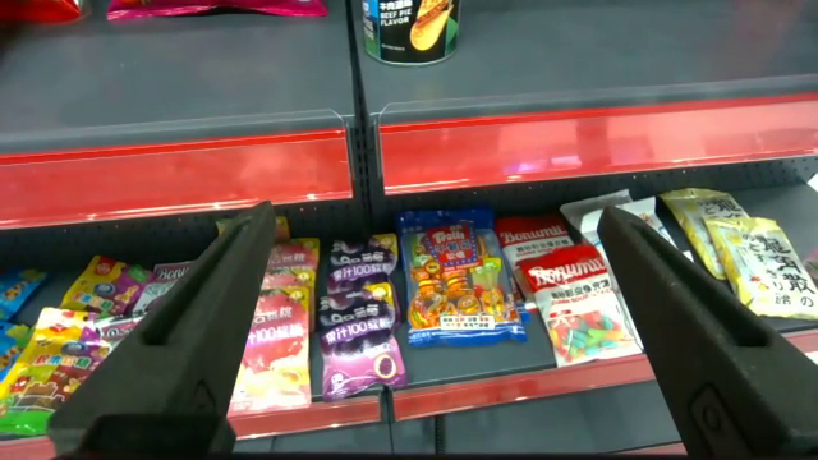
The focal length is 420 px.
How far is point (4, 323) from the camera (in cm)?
60.8
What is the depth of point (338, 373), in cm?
54.9
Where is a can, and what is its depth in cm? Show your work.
Position in the image: (410, 26)
Edge pixels: (364, 32), (458, 32)
Size in the image = 458 - 364 = 94 px
Actual size ~ 6.1 cm
Depth = focal length * actual size / size in the image = 420 * 6.1 / 94 = 27.3 cm
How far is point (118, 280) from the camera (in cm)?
65.3
